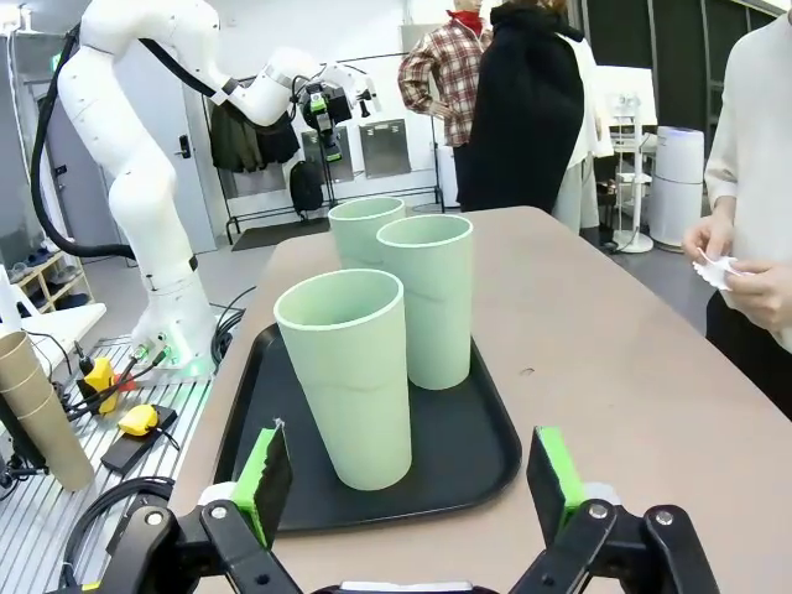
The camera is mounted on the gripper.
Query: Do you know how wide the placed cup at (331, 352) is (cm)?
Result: 7.1 cm
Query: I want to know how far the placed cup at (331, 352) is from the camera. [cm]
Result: 26.4 cm
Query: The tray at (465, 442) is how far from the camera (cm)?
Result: 37.3 cm
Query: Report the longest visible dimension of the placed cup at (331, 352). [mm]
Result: 167 mm
